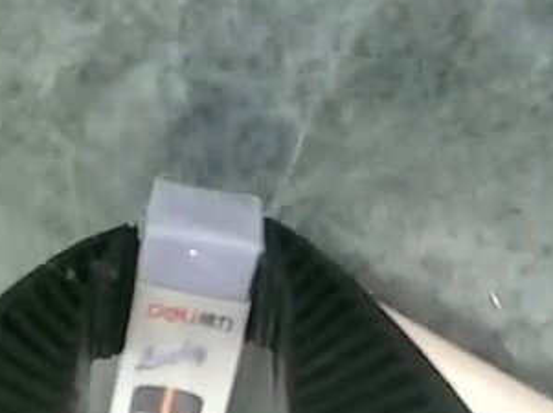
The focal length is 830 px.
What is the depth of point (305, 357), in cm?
10.2
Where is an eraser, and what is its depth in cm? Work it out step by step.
Pixel: (182, 382)
Endpoints: (118, 368), (232, 390)
Span in pixels = √((232 - 118)² + (390 - 368)²) = 116 px
Physical span ≈ 1.7 cm
Depth = focal length × physical span / span in pixels = 830 × 1.7 / 116 = 12.2 cm
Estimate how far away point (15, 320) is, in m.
0.105
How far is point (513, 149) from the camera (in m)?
0.130
